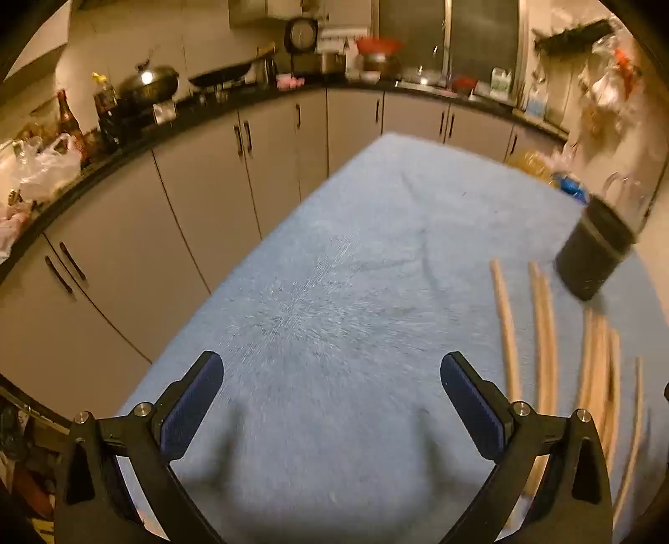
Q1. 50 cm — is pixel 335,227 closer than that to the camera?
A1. Yes

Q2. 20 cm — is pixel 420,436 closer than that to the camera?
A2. Yes

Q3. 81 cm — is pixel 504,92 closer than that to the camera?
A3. No

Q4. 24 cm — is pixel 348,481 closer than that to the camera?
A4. Yes

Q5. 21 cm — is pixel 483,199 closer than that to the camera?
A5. No

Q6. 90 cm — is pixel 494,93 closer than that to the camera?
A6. No

